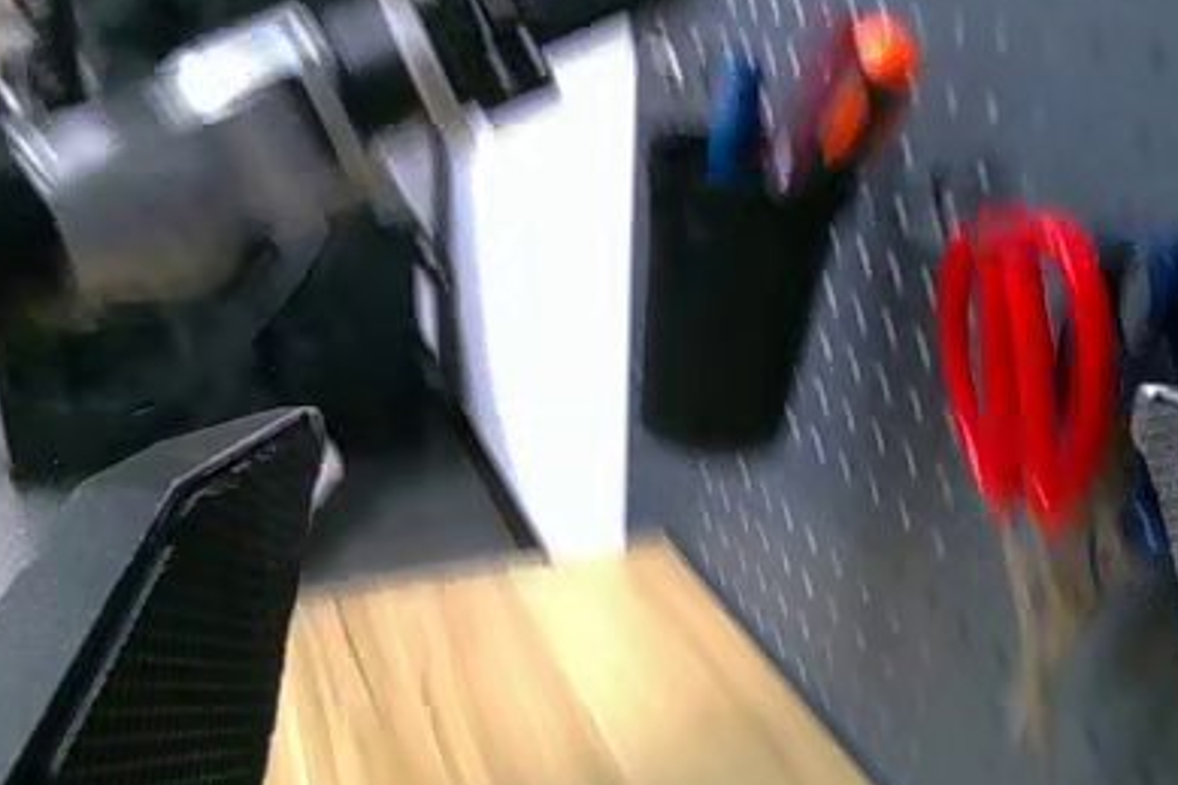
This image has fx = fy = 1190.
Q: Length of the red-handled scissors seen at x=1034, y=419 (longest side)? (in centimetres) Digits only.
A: 8.2
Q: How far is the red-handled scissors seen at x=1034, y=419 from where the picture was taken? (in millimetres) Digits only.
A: 312
